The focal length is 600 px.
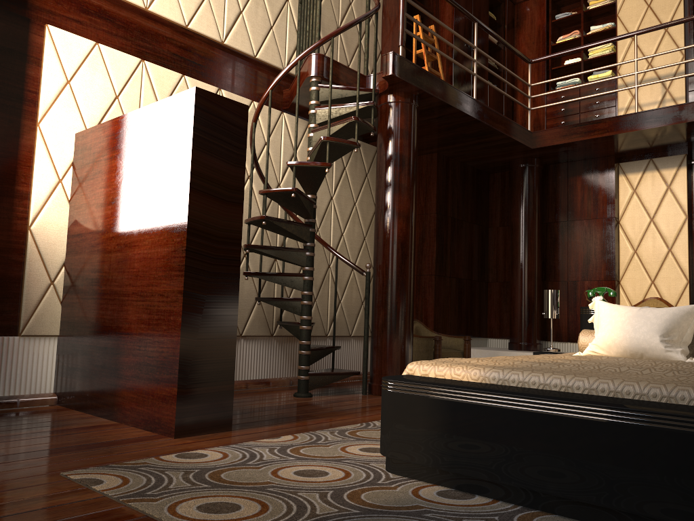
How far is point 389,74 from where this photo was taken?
13.5 feet

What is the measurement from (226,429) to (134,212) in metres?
1.14

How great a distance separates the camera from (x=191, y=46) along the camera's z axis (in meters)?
4.26

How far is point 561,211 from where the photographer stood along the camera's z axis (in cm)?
614

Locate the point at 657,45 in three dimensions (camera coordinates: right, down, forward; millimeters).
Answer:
(2975, -2064, 5766)

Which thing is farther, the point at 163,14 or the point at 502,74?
the point at 502,74

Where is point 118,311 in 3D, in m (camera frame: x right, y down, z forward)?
(-1.14, 0.25, 2.98)

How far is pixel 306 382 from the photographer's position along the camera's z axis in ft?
13.2

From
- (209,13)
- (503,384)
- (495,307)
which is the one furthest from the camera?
(495,307)

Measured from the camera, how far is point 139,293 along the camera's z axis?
286cm

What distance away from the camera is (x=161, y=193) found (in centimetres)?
282

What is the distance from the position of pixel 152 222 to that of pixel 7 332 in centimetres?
113

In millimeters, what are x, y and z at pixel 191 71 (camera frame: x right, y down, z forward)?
(-1099, -1334, 4248)

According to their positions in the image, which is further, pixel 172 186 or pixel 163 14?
pixel 163 14

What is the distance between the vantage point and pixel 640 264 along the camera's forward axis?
5678mm

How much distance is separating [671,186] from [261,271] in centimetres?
387

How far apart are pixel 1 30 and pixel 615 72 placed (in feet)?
18.7

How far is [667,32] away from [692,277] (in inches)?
92.0

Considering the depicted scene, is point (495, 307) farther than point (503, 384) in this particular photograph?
Yes

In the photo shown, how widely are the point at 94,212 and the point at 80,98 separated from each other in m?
0.78

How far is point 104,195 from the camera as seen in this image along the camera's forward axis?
3200 mm

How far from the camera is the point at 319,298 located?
499cm

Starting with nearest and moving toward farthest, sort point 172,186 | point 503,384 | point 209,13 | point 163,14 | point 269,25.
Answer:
point 503,384
point 172,186
point 163,14
point 209,13
point 269,25
